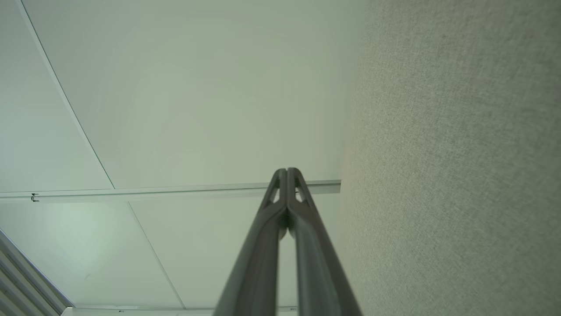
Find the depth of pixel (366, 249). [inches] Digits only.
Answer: 11.0
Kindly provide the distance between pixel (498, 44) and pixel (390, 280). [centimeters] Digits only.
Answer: 22.3
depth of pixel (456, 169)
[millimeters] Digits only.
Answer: 139
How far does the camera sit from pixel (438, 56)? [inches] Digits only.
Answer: 5.7
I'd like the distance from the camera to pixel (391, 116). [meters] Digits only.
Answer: 0.203
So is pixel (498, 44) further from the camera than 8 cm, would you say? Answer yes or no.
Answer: Yes.
